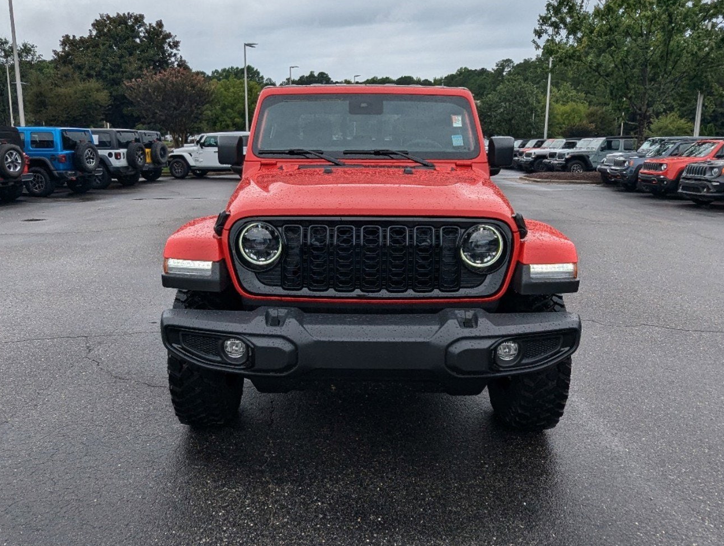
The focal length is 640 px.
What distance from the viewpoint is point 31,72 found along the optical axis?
177 feet

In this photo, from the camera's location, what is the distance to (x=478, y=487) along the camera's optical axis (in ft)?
10.00

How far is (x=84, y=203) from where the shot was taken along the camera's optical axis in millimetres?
16226

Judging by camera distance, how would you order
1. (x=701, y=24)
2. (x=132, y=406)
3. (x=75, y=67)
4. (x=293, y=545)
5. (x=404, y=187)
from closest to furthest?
(x=293, y=545) < (x=404, y=187) < (x=132, y=406) < (x=701, y=24) < (x=75, y=67)

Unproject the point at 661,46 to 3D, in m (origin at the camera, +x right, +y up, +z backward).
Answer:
(10.72, 8.09, -22.65)

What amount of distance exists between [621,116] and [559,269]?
85.2 ft

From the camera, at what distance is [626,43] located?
925 inches

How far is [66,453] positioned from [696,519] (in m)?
3.01

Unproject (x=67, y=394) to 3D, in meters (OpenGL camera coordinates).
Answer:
(-1.86, -0.77, -4.02)

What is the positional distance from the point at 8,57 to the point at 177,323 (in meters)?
70.8

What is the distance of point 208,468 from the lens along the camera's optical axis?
3179 mm

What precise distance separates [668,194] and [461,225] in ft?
57.2

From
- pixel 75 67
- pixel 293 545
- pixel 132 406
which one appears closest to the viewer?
pixel 293 545

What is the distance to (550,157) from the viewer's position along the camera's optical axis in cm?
2912

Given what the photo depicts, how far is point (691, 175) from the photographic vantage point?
1511 centimetres

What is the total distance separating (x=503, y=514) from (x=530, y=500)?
18cm

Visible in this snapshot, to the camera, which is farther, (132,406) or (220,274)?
(132,406)

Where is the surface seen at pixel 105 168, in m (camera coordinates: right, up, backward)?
(-7.95, 3.23, -19.49)

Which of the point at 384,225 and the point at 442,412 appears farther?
the point at 442,412

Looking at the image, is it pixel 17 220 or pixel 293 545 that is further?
pixel 17 220

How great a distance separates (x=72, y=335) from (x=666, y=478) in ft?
14.4

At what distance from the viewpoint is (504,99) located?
50053mm

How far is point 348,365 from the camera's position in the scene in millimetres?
2705
